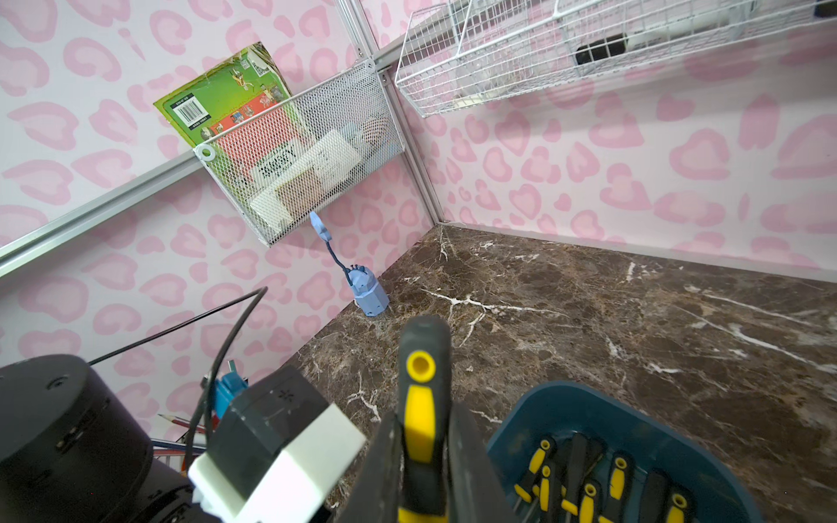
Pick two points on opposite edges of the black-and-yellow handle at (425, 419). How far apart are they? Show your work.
Actual span ≈ 1.5 cm
Endpoints: (398, 419), (448, 419)
Apparent span = 448 − 398 = 50 px
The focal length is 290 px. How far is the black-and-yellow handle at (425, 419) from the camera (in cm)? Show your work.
Distance from the camera = focal length × actual span / apparent span = 290 × 1.5 / 50 = 8.7 cm
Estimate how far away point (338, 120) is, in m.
0.561
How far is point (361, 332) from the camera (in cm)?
59.9
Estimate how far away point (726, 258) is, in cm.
39.8
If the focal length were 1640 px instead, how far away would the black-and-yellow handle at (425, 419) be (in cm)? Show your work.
Distance from the camera = focal length × actual span / apparent span = 1640 × 1.5 / 50 = 49.2 cm
